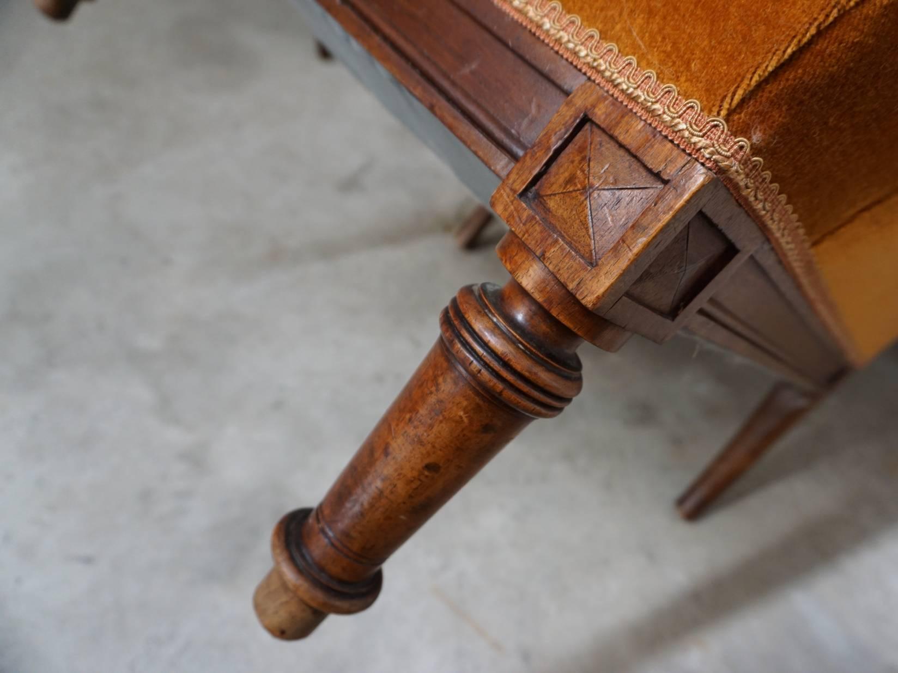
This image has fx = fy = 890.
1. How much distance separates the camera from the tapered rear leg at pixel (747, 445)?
89.7cm
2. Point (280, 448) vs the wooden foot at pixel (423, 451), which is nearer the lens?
the wooden foot at pixel (423, 451)
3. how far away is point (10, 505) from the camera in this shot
78.7cm
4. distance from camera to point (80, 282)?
95.6cm
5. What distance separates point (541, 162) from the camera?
37.7cm
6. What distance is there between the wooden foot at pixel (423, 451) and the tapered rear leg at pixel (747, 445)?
56.5cm
